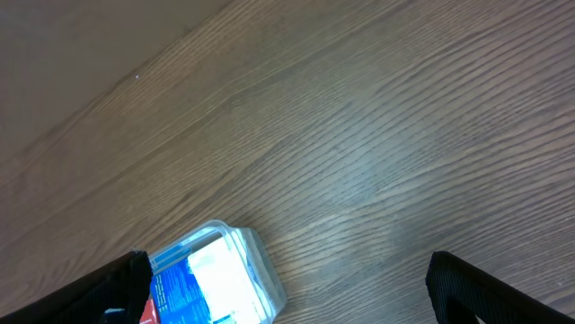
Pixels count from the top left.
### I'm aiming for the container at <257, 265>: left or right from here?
To grasp the container at <257, 265>, the jaws have to slide left.

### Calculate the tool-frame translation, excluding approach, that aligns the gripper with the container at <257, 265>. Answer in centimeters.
In the gripper's own frame, pointing the fingers straight at the container at <257, 265> calls for a shift of 3.5cm left and 19.1cm down.

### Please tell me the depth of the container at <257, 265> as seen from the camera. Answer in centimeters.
The container at <257, 265> has a depth from the camera of 35.4cm.

